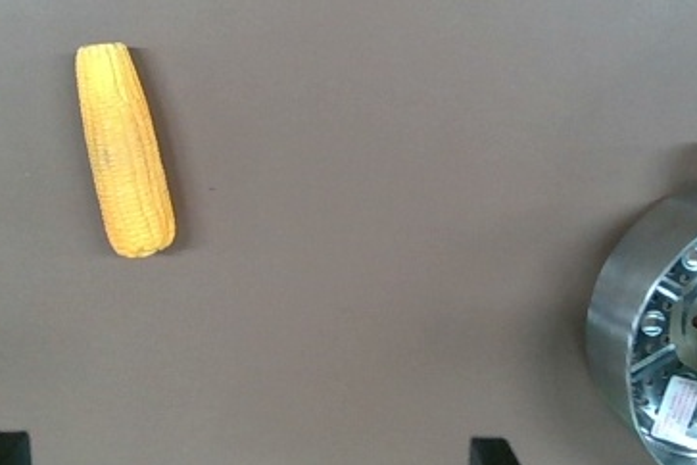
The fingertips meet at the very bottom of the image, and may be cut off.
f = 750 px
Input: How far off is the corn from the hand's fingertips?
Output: The corn lies roughly 379 mm from the fingertips.
